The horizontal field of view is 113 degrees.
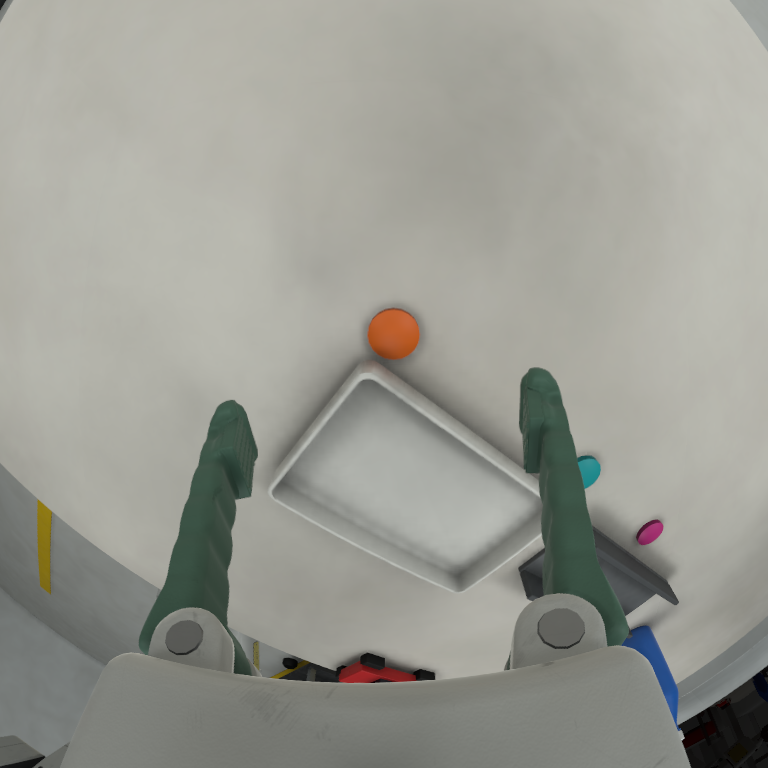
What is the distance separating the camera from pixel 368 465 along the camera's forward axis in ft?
1.026

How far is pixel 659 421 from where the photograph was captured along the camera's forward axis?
29.6cm

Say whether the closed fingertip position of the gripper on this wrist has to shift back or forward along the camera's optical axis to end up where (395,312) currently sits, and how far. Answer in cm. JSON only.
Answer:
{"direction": "forward", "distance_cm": 8.1}

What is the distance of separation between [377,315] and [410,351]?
34 mm

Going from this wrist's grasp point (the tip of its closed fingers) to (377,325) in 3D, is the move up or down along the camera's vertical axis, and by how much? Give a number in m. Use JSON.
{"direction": "up", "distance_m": 0.054}

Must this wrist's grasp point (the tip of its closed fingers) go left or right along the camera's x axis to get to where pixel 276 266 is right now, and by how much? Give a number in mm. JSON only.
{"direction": "left", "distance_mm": 74}

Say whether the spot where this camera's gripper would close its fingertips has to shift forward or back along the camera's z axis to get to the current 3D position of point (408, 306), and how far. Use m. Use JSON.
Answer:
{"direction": "forward", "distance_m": 0.086}

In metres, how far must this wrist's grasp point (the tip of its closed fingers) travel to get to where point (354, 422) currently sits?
0.123

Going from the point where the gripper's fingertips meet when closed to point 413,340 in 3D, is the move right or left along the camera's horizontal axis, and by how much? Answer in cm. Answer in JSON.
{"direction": "right", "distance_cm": 2.1}

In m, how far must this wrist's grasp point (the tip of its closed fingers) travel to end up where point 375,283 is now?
0.115

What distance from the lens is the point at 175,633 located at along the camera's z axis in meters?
0.062

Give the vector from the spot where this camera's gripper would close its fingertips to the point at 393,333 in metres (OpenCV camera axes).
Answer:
(0.007, -0.048, 0.084)

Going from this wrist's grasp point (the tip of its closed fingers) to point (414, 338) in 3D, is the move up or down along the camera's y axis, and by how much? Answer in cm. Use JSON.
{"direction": "up", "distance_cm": 4.5}

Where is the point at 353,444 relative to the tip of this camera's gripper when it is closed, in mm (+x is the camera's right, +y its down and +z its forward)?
(-24, 34, 129)

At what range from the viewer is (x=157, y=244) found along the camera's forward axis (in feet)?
0.801

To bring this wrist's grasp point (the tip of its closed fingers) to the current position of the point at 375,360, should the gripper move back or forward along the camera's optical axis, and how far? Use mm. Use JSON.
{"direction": "forward", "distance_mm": 103}

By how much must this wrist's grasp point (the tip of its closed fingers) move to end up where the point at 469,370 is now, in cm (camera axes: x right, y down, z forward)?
(6.3, -2.4, 10.4)

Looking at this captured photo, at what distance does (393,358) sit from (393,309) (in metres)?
0.035

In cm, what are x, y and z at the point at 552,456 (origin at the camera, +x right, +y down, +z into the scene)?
(5.3, 2.3, 11.3)

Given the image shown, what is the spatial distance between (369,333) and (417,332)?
0.033 m
